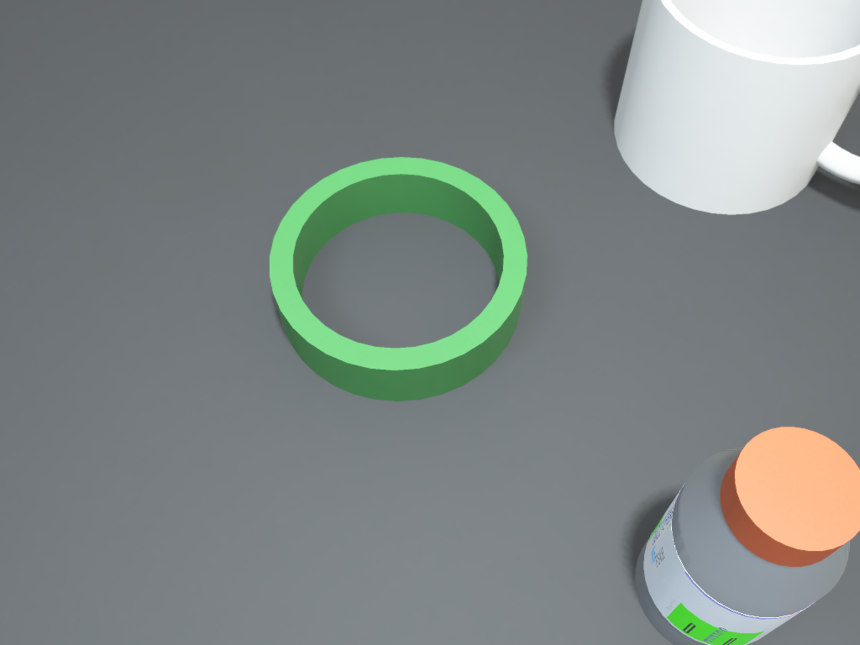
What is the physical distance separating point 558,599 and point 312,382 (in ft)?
0.373

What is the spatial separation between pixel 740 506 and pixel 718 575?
2.6cm

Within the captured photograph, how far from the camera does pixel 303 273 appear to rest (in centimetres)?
34.0

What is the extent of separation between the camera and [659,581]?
0.254 metres

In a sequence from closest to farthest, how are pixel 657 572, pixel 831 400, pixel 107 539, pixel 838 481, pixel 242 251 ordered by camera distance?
pixel 838 481 < pixel 657 572 < pixel 107 539 < pixel 831 400 < pixel 242 251

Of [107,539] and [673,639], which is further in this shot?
[107,539]

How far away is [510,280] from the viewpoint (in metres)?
0.313

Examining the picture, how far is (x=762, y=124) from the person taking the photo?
31.2 centimetres

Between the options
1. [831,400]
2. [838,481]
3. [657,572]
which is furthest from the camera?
[831,400]

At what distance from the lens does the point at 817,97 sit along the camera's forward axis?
0.992 feet

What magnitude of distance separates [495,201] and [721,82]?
0.290 feet

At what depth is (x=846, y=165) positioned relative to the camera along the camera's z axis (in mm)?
339

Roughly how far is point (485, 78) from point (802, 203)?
0.475 feet

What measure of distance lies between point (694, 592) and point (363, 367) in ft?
0.410

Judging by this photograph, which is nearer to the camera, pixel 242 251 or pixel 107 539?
pixel 107 539

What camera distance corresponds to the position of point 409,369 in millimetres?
296

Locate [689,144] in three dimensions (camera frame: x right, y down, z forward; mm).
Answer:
(97, -67, 332)

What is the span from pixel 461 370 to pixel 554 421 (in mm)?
38

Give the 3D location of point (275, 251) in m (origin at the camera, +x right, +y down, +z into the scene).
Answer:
(-0.056, -0.026, 0.321)

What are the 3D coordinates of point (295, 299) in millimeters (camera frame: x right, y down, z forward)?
(-47, -8, 310)

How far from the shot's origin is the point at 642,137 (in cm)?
35.0

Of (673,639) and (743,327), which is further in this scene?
(743,327)

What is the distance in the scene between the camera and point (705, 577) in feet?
0.729
